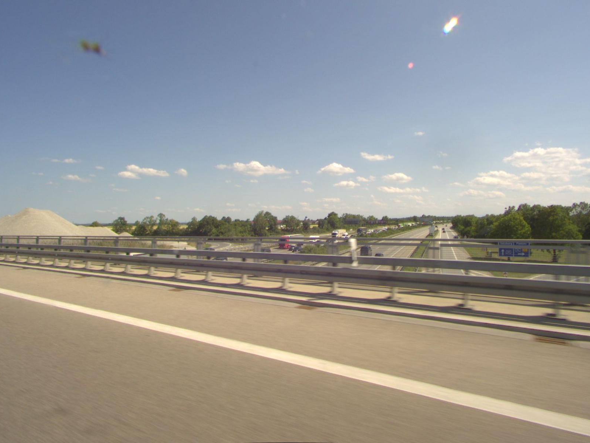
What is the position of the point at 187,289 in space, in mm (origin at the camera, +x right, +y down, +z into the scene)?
(-2826, 1719, 9399)

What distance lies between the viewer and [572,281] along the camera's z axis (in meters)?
6.53

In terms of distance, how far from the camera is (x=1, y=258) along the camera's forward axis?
59.8 feet

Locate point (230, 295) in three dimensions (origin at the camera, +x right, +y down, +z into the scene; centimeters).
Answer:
(-153, 168, 851)

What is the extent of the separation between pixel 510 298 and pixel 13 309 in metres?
9.11

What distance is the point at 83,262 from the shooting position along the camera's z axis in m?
15.4

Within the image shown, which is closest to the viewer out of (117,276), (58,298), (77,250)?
(58,298)

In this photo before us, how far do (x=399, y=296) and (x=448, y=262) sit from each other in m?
1.35

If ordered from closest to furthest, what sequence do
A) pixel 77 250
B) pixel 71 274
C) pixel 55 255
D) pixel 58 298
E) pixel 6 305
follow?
1. pixel 6 305
2. pixel 58 298
3. pixel 71 274
4. pixel 55 255
5. pixel 77 250

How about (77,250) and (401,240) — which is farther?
(77,250)

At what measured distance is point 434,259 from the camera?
7.82 m

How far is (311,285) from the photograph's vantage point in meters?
9.05

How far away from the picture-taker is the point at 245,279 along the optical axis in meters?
9.50

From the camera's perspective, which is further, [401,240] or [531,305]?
[401,240]

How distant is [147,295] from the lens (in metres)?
8.53

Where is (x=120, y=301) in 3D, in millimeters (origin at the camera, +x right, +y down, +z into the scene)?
(-3769, 1667, 7722)

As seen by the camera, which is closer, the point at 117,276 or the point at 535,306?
the point at 535,306

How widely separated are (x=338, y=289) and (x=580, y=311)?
440cm

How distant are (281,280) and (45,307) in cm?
538

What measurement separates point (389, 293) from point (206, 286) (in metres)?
4.62

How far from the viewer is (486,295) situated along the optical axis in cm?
613

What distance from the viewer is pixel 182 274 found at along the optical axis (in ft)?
37.5

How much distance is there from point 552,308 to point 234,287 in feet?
21.6
